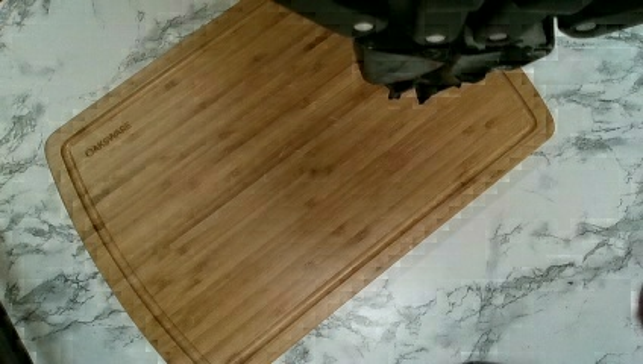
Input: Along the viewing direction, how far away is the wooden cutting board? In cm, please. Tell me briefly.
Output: Looks like 43.0cm.
